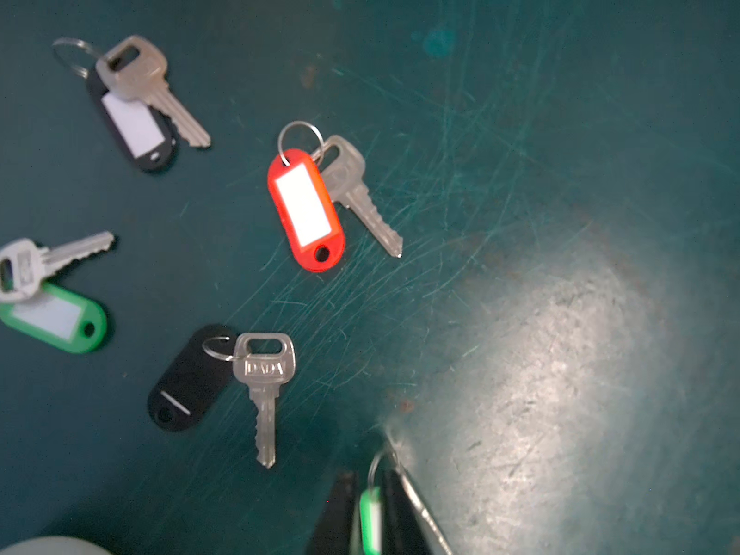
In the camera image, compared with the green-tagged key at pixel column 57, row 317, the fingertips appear lower.
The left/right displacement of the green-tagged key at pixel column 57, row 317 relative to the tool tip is 129 millimetres left.
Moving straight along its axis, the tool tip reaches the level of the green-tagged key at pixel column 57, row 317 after 48 millimetres.
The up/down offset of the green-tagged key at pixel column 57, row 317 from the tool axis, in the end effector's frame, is 23 millimetres up.
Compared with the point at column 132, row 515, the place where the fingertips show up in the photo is higher.
